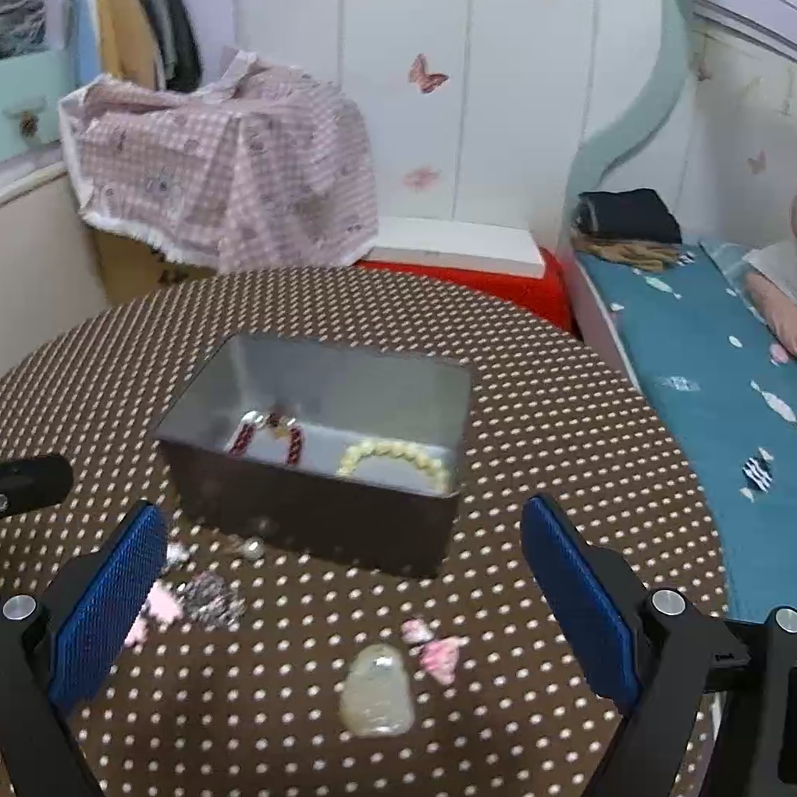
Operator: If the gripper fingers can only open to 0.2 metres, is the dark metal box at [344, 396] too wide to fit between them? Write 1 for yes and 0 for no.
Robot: 0
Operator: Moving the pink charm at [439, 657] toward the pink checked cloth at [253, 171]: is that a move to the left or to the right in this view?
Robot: left
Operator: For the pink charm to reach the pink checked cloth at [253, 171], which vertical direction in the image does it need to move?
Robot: up
